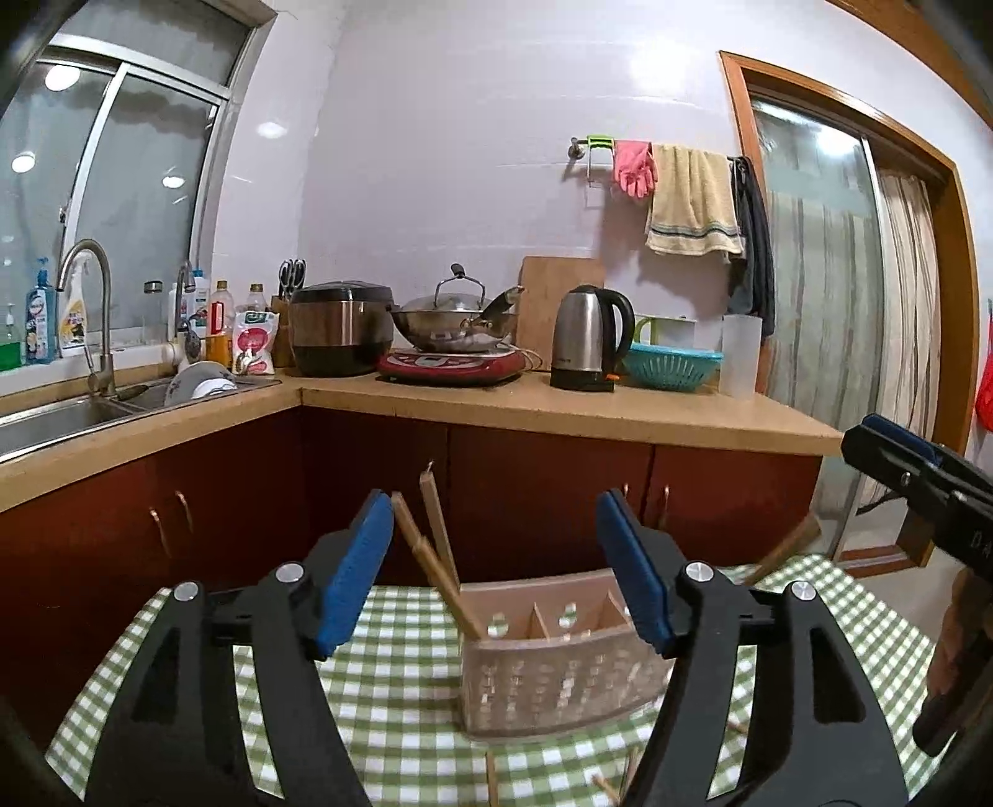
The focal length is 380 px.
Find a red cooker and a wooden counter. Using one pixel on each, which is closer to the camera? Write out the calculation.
Red cooker: pixel (453, 366), depth ≈ 79.9 cm
Wooden counter: pixel (559, 410), depth ≈ 64.1 cm
Compare the depths: 64.1 < 79.9
Closer to the camera: wooden counter
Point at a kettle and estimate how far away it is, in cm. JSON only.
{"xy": [590, 341], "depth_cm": 80.6}
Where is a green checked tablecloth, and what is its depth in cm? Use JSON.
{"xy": [398, 696], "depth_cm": 27.1}
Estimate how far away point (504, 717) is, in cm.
22.0
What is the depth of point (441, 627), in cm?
37.7
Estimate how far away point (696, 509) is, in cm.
61.0
